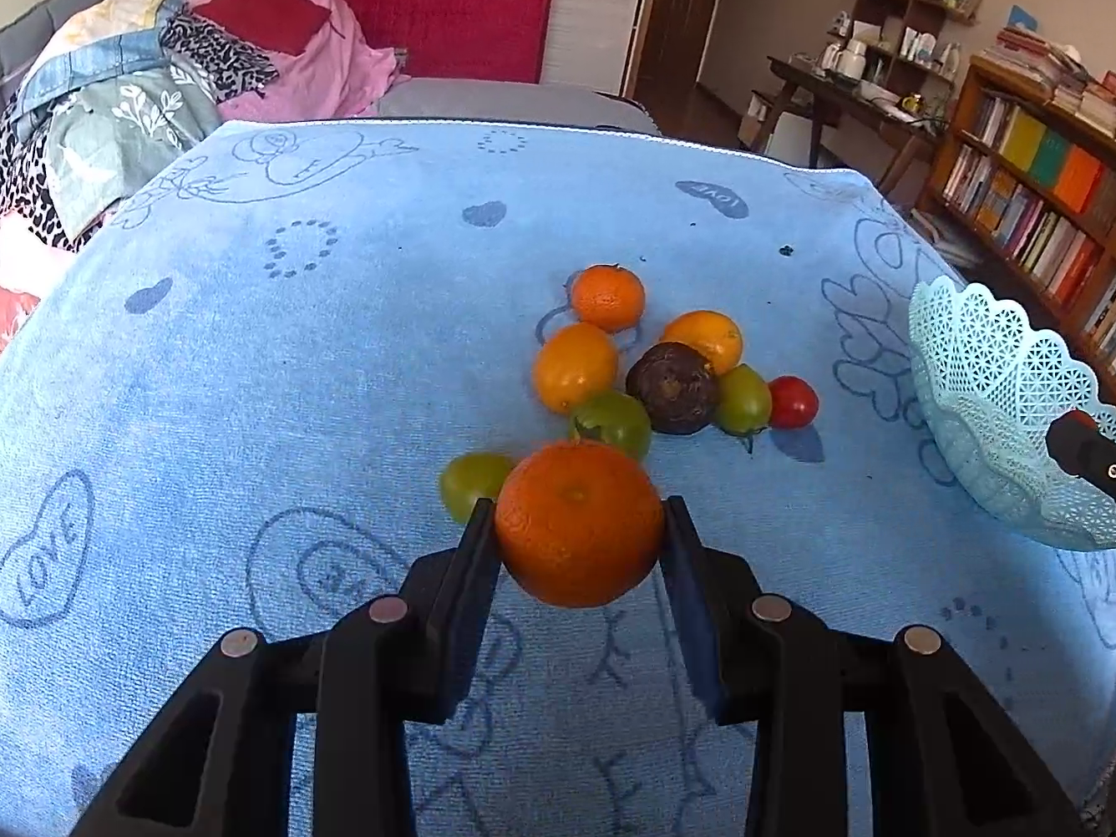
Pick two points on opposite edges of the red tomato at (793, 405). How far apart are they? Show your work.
Actual size ≈ 2.6 cm
Edges: (792, 376), (795, 430)
Apparent size = √((795 − 792)² + (430 − 376)²) = 54 px
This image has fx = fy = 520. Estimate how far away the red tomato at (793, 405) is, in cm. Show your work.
Depth = focal length × actual size / apparent size = 520 × 2.6 / 54 = 25.0 cm
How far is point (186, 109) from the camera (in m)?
0.661
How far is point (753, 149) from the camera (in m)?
2.607
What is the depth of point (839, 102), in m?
1.666
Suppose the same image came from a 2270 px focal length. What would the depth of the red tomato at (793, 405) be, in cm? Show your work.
Depth = focal length × actual size / apparent size = 2270 × 2.6 / 54 = 109.3 cm
